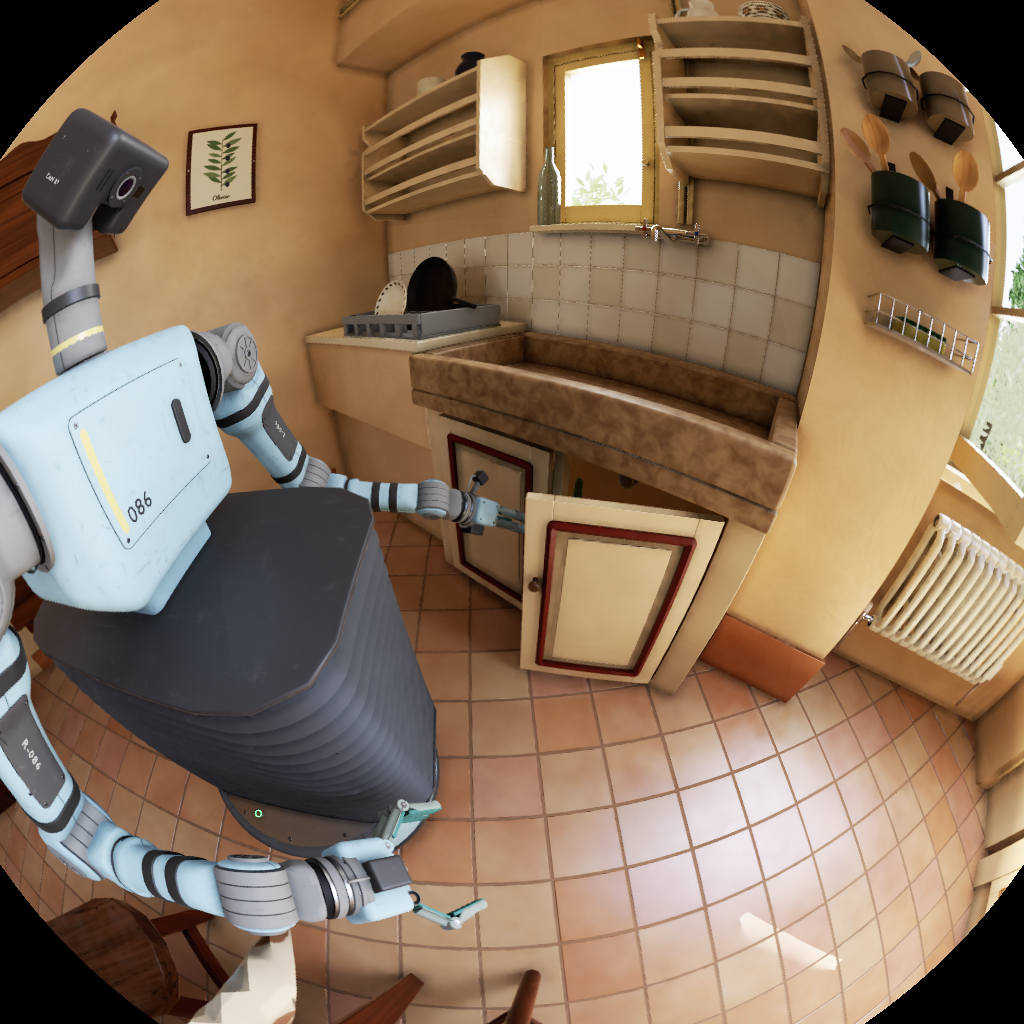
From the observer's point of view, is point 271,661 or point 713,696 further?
point 713,696

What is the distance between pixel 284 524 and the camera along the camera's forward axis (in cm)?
37.2

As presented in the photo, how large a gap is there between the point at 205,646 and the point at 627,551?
650 millimetres

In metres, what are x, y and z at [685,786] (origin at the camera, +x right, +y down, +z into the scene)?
(0.431, 0.681, 0.685)

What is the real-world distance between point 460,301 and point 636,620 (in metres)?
1.024

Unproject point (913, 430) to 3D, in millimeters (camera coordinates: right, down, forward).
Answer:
(755, -153, 399)

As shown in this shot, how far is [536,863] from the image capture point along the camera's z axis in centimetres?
56.2

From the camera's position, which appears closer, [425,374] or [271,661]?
[271,661]

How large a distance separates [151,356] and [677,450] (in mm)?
703

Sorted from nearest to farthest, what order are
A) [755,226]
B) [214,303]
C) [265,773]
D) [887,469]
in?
[265,773] < [887,469] < [755,226] < [214,303]

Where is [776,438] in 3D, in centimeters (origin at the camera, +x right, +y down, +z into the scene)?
(43.1, -12.0, 49.8)

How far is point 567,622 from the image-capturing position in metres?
0.820

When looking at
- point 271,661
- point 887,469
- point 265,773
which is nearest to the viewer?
point 271,661

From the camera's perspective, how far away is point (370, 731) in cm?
32.0

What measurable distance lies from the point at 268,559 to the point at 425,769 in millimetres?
427

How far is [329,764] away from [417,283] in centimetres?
144.5

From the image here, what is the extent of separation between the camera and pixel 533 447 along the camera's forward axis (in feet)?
2.664

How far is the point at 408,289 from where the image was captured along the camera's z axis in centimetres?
119.5

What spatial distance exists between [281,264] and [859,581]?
2.199m

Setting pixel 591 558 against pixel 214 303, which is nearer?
pixel 591 558

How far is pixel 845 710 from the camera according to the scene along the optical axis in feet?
2.437

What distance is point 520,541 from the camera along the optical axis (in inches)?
39.60

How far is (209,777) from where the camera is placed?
37.0 centimetres
